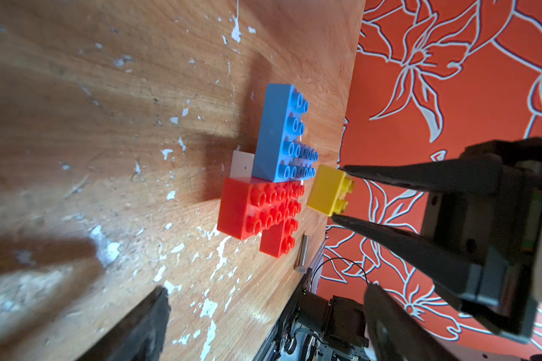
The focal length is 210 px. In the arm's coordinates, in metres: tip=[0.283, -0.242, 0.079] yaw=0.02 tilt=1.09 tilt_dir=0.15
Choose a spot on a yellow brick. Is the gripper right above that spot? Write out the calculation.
Yellow brick: pixel (332, 185)
Where the gripper would land: (165, 252)
Error right in the picture ≈ 0.098 m
Error up in the picture ≈ 0.018 m
Picture right, in the arm's axes = (cos(yaw), sin(yaw)) = (cos(0.02), sin(0.02)) = (1.000, 0.020)
Picture up, in the arm's axes = (-sin(yaw), cos(yaw)) = (-0.020, 1.000)
Move = error right * picture right + error up * picture up = 0.098 * (1.000, 0.020) + 0.018 * (-0.020, 1.000) = (0.098, 0.020) m
Target = tip + move = (0.283, -0.242) + (0.098, 0.020) = (0.381, -0.222) m
Distance to move = sqrt(0.098^2 + 0.020^2) = 0.100 m
Lined up (within 0.02 m)? 0.100 >= 0.02, so no
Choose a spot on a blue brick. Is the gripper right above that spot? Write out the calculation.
Blue brick: pixel (284, 160)
Where the gripper would land: (165, 252)
Error right in the picture ≈ 0.078 m
Error up in the picture ≈ 0.037 m
Picture right, in the arm's axes = (cos(yaw), sin(yaw)) = (cos(0.02), sin(0.02)) = (1.000, 0.020)
Picture up, in the arm's axes = (-sin(yaw), cos(yaw)) = (-0.020, 1.000)
Move = error right * picture right + error up * picture up = 0.078 * (1.000, 0.020) + 0.037 * (-0.020, 1.000) = (0.077, 0.039) m
Target = tip + move = (0.283, -0.242) + (0.077, 0.039) = (0.360, -0.203) m
Distance to move = sqrt(0.077^2 + 0.039^2) = 0.086 m
Lined up (within 0.02 m)? 0.086 >= 0.02, so no
